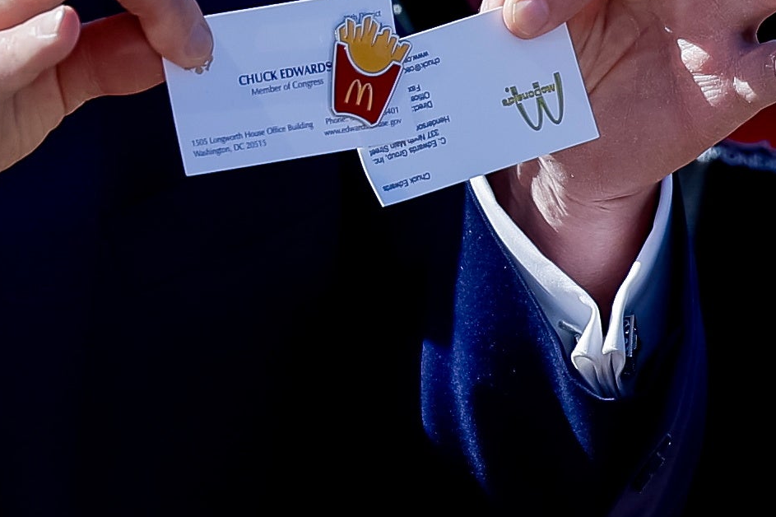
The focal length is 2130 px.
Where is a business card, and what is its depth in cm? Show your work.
Position in the image: (292, 82)
Opposite edges: (176, 121), (408, 46)
Size in pixels = √((408 - 176)² + (121 - 46)²) = 244 px
Actual size ≈ 9.2 cm
Distance = focal length × actual size / size in pixels = 2130 × 9.2 / 244 = 80.3 cm
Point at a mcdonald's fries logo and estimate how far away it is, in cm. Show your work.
Position in the image: (365, 69)
Opposite edges: (359, 119), (372, 18)
Size in pixels = √((372 - 359)² + (119 - 18)²) = 102 px
Actual size ≈ 3.9 cm
Distance = focal length × actual size / size in pixels = 2130 × 3.9 / 102 = 81.4 cm
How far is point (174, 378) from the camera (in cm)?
93.2
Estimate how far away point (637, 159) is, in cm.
85.8
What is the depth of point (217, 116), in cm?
79.0
